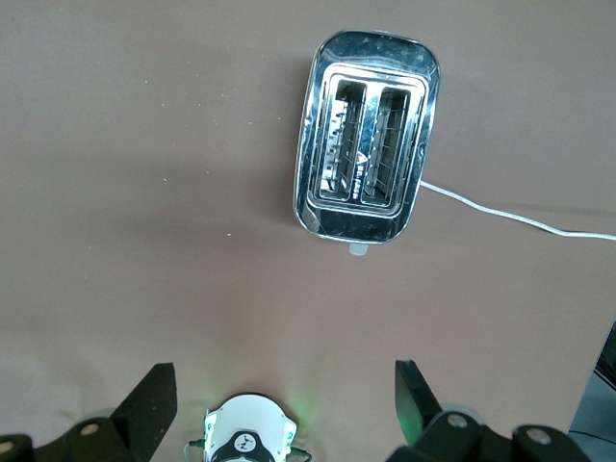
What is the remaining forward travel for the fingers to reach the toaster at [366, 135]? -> 11.5in
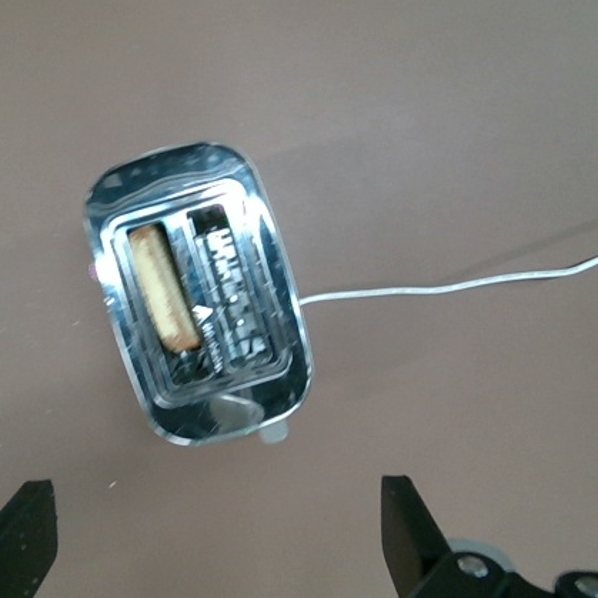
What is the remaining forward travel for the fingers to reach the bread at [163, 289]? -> 11.9in
